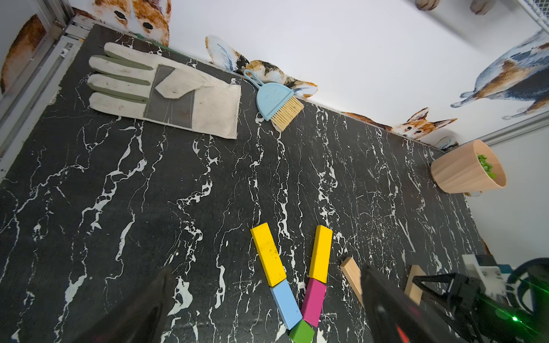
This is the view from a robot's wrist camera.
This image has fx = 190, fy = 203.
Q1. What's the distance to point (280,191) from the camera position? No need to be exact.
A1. 381 millimeters or so.

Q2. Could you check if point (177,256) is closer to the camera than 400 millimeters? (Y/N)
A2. Y

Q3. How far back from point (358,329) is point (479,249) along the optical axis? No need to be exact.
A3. 228 millimeters.

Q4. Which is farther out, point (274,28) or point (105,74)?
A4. I'd go with point (274,28).

